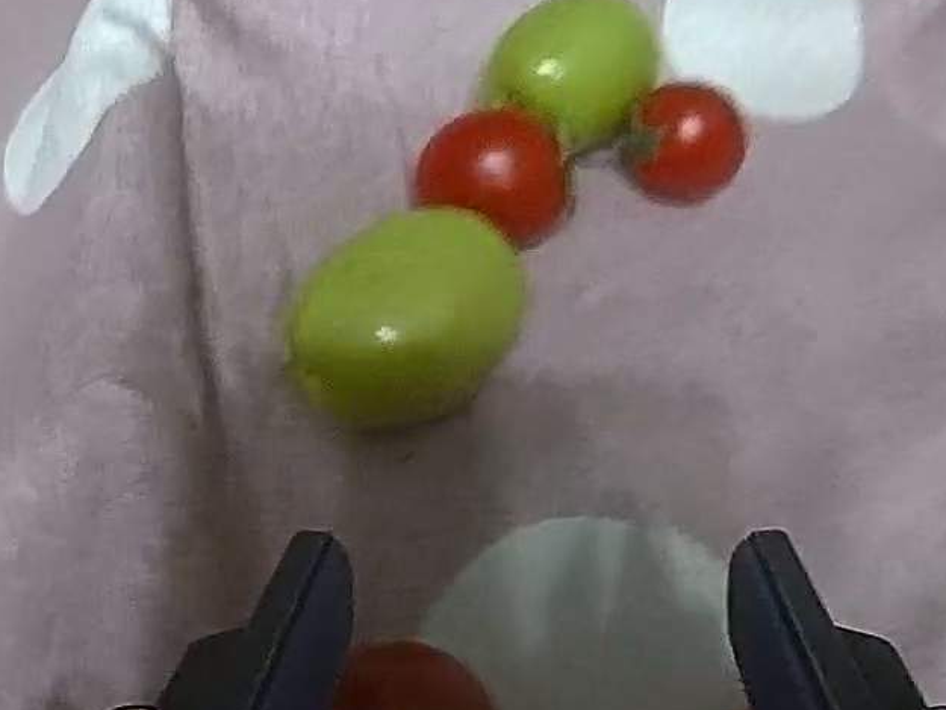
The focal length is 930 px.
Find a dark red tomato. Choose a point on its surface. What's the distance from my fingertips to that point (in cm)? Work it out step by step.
Where the fingertips would meet: pixel (541, 553), depth ≈ 13.1 cm
Dark red tomato: pixel (488, 161), depth ≈ 18.6 cm
Ahead = object depth − fingertip depth = 18.6 − 13.1 = 5.5 cm
Right of the fingertips ≈ -1.1 cm
Down from the fingertips ≈ -6.5 cm
Distance = √(ahead² + right² + down²) = √(5.5² + (-1.1)² + (-6.5)²) = 8.6 cm
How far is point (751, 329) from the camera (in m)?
0.198
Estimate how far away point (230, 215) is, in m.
0.182
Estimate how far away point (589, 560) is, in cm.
16.0
